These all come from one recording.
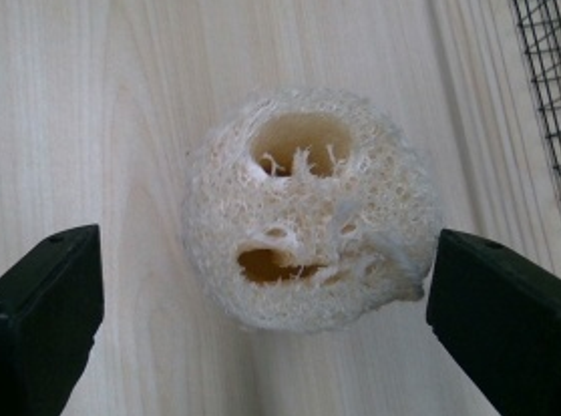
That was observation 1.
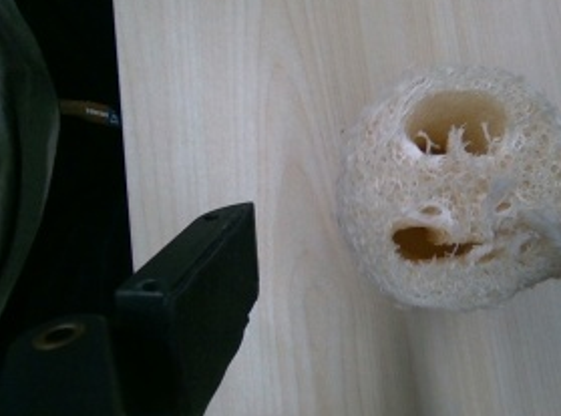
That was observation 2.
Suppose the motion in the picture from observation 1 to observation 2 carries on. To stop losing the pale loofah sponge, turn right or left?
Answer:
right
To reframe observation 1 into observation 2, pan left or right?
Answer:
left
